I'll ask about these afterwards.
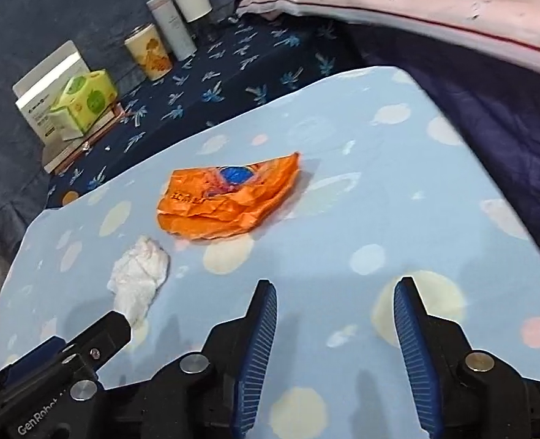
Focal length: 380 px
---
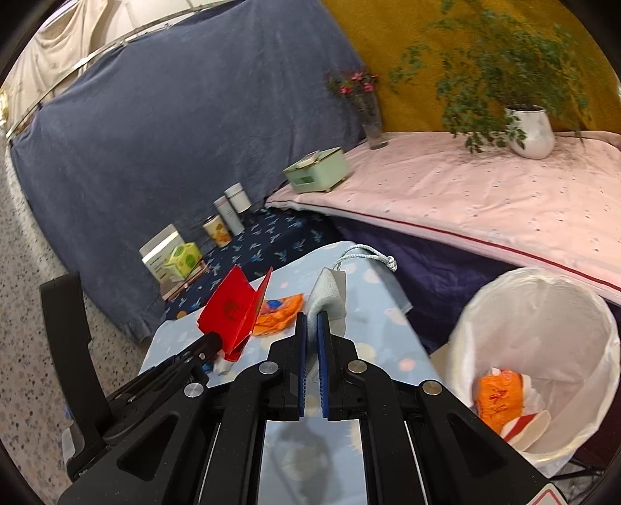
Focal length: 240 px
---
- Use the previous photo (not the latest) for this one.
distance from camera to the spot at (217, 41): 93.1 centimeters
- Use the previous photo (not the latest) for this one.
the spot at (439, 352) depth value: 8.1 centimeters
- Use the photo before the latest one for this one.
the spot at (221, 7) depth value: 92.0 centimeters
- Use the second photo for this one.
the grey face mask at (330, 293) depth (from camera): 13.1 centimeters
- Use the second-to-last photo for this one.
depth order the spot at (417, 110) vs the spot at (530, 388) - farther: the spot at (417, 110)
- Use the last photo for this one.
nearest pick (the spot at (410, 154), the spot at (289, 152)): the spot at (410, 154)
